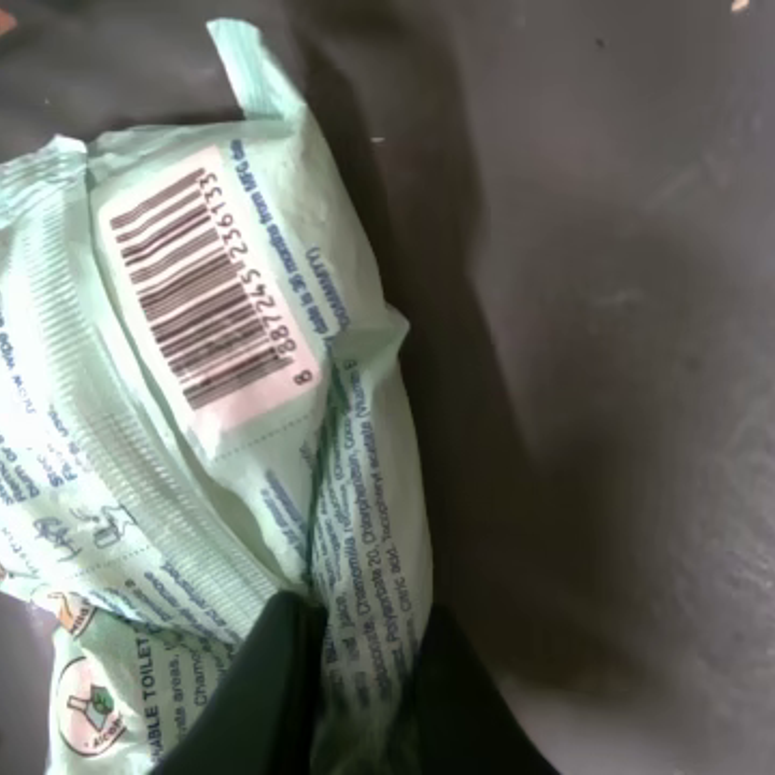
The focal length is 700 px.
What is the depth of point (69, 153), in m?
0.092
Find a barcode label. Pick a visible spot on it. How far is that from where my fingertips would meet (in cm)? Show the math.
Where the fingertips would meet: pixel (348, 637), depth ≈ 9.5 cm
Barcode label: pixel (231, 351), depth ≈ 8.5 cm
Ahead = object depth − fingertip depth = 8.5 − 9.5 = -1.0 cm
Right of the fingertips ≈ -1.4 cm
Down from the fingertips ≈ -3.8 cm
Straight-line distance = √(ahead² + right² + down²) = √((-1.0)² + (-1.4)² + (-3.8)²) = 4.2 cm
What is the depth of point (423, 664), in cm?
7.4
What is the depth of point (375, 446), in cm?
8.4
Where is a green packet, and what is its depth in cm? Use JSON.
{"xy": [106, 388], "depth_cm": 8.7}
